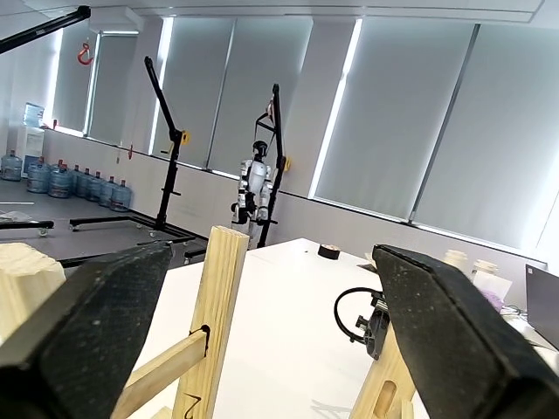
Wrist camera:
camera range to the point at (437, 191) (cm) = 231
the point at (470, 195) observed depth (cm) = 221
farther item, the point at (308, 259) vs the point at (372, 195) = point at (372, 195)
distance camera to the point at (453, 54) (cm) = 219
